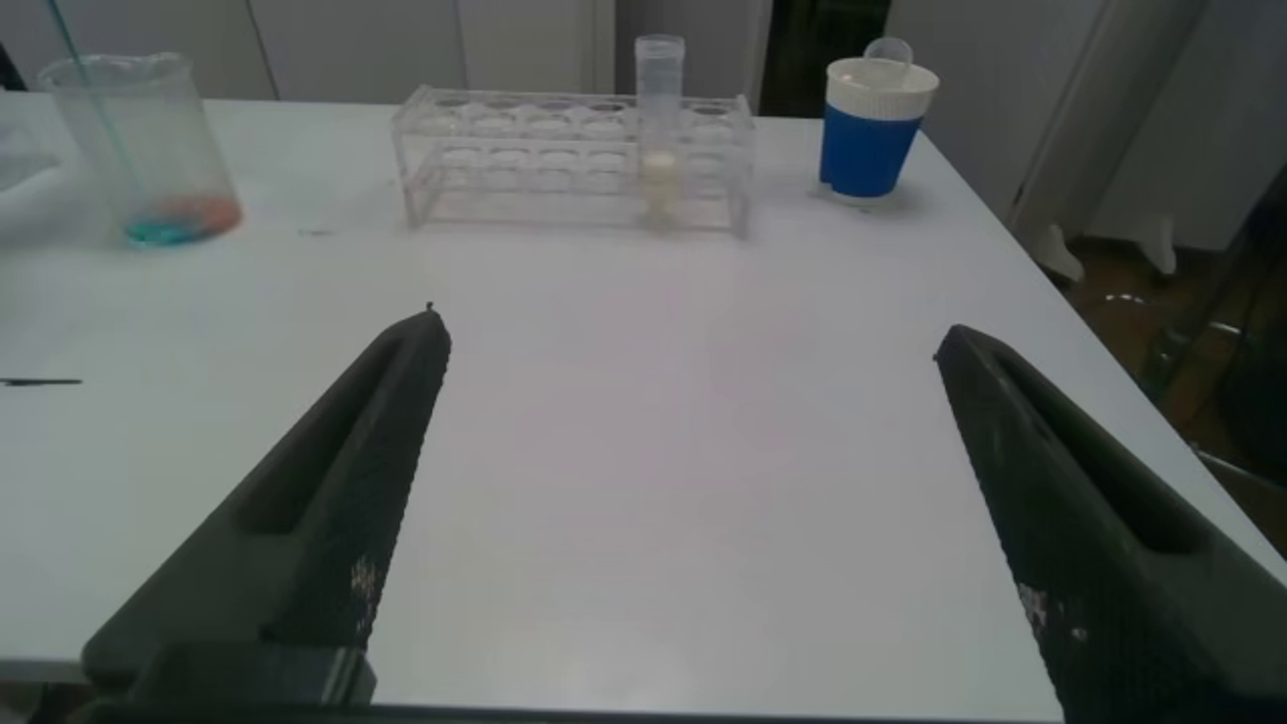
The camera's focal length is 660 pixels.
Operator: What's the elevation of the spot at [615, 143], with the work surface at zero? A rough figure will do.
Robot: It's 0.05 m up.
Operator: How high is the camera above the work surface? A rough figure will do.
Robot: It's 0.23 m up.
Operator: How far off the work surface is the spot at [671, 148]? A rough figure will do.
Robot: Its height is 0.05 m.
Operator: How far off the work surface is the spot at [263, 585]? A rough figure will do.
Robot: Its height is 0.16 m.
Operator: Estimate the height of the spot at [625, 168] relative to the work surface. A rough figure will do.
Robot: It's 0.04 m up.
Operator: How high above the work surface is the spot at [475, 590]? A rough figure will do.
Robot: It's 0.00 m up.
